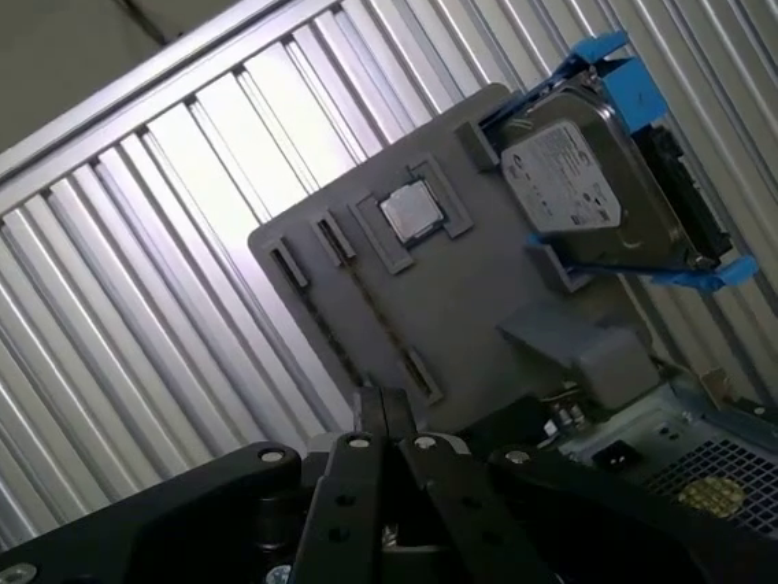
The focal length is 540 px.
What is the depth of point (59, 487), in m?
0.38
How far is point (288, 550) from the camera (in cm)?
10.9
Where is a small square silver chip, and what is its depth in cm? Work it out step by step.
Pixel: (411, 210)
Opposite edges: (399, 188), (424, 234)
Size in pixels = sqrt((424 - 399)^2 + (234 - 188)^2) = 52 px
Real size: about 3.4 cm
Depth = focal length * real size / size in pixels = 540 * 3.4 / 52 = 35.3 cm
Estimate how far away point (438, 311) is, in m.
0.37
